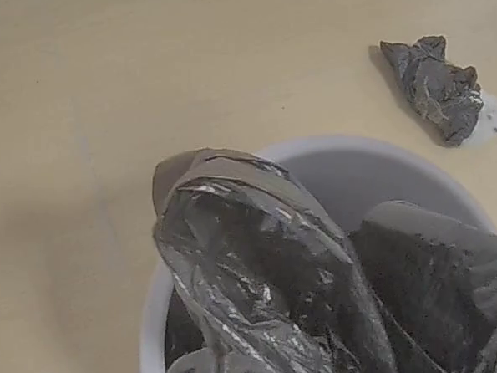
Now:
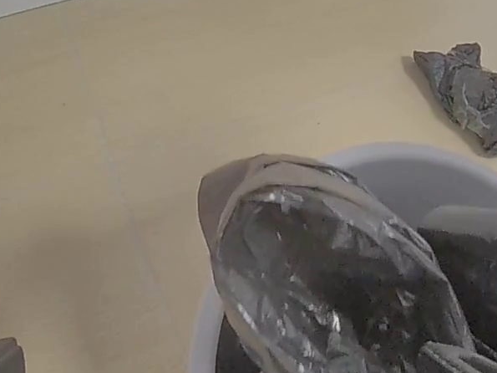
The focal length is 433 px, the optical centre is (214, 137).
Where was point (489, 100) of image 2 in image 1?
[450, 93]
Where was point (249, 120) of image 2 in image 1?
[215, 102]
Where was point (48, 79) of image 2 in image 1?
[22, 56]
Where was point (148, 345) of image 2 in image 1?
[112, 315]
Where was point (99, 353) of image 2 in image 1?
[66, 321]
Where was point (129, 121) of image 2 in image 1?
[100, 100]
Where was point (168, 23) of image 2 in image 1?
[141, 5]
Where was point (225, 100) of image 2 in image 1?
[194, 82]
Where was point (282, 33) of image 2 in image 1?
[253, 18]
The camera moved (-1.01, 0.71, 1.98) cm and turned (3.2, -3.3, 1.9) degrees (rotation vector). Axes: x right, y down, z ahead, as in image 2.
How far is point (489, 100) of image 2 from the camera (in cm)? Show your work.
In image 1: (450, 93)
Lens distortion: too large to triangulate
Depth by eye ≈ 48.3 cm
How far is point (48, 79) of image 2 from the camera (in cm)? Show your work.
In image 1: (22, 56)
Lens distortion: too large to triangulate
Depth by eye ≈ 50.5 cm
